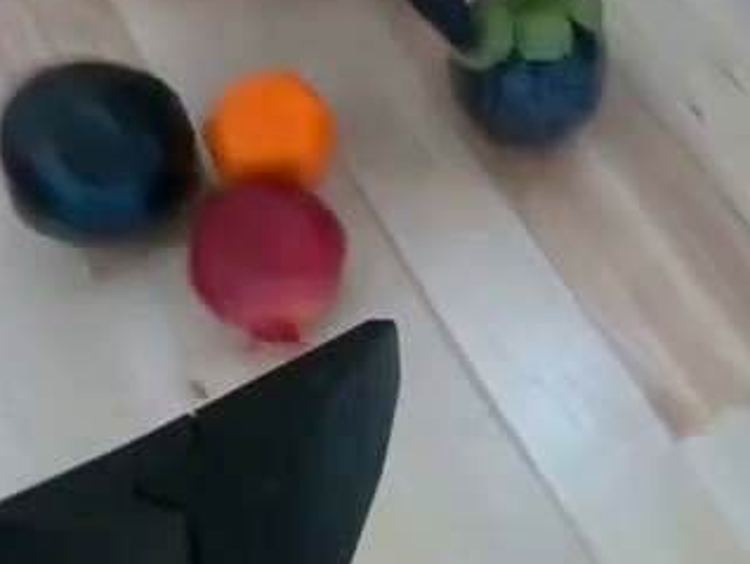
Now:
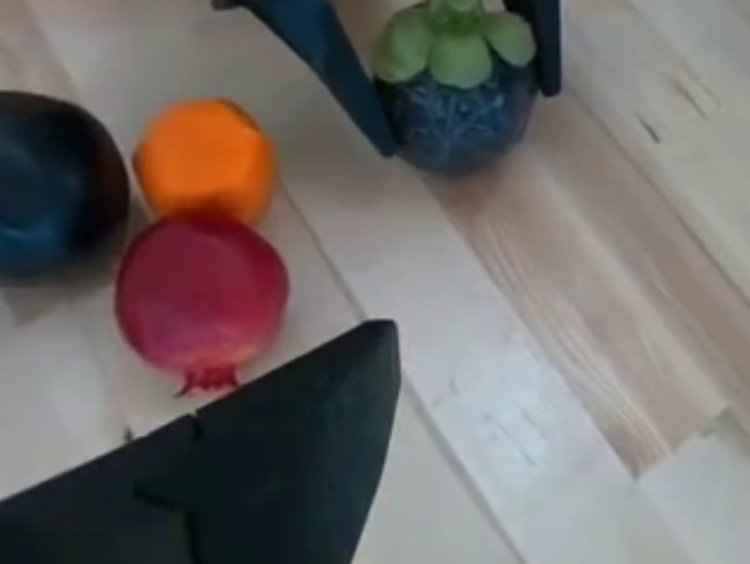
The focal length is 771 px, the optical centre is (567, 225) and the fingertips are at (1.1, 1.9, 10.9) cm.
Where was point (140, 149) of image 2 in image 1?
[211, 118]
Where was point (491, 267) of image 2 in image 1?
[539, 237]
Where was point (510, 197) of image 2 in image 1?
[558, 170]
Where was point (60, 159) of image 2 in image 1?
[140, 125]
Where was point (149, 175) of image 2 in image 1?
[219, 142]
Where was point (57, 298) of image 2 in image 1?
[136, 255]
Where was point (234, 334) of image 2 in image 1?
[297, 292]
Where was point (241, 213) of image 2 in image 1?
[303, 178]
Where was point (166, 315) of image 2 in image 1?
[235, 273]
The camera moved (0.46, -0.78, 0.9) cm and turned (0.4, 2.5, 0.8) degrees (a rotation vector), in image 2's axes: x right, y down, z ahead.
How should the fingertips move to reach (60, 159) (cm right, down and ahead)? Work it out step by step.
Same point in image 1: (140, 125)
Lens distortion: small, but the point shifts too little to triangulate reliably
Estimated depth ≈ 21.3 cm
Right of the camera ≈ -14.2 cm
Down from the camera ≈ -1.9 cm
From the fingertips = (right, down, depth) − fingertips = (-14.2, -1.9, 21.3) − (1.1, 1.9, 10.9) = (-15.3, -3.8, 10.4) cm
If I closed now, would that point be between the fingertips? no
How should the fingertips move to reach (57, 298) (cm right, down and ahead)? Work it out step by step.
Same point in image 1: (136, 255)
Lens distortion: small
Corrected for the turn = (136, 255) rotated by (-0.4, -2.5, -0.8) degrees = (91, 268)
Parallax in x = 91 − 57 = 34 px
Pixels from centre = 91 − 567 = -476 px
Depth = (focal length × move right − pixels from centre × move ahead) ÷ parallax = (771 × 0.46 − (-476) × 0.9) ÷ 34 = (354.66 − (-428.4)) ÷ 34 = 783.06 ÷ 34 = 23.0 cm
Right of the camera ≈ -15.4 cm
Down from the camera ≈ 2.2 cm
From the fingertips = (right, down, depth) − fingertips = (-15.4, 2.2, 23.0) − (1.1, 1.9, 10.9) = (-16.5, 0.3, 12.1) cm
If I closed now, would that point be between the fingertips? no
